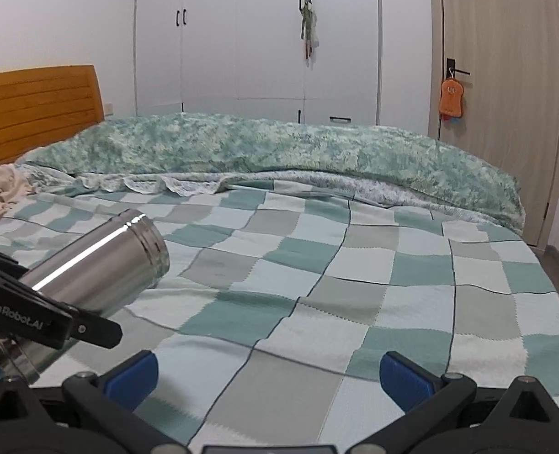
### What distance separates the bed located at (361, 289) from the camera? (Unit: meters) Return JSON.
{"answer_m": 0.454}

### How far from the bed located at (361, 289) is the green duvet located at (292, 149)? (Unit: meters) Return JSON.
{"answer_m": 0.538}

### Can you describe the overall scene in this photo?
The photo shows a bedroom with a bed covered in a checked sheet of green, grey and white, with a folded green patterned cover lying across it. Behind the bed are white cupboards and a wooden door with an orange item hanging from its handle. Parts of a robot gripper and a shiny metal cylinder are visible in the foreground.

### How far back from the lens is the spot at (222, 84)? (Unit: meters) Return JSON.
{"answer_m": 2.083}

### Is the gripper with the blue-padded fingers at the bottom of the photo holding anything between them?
No, nothing is between them.

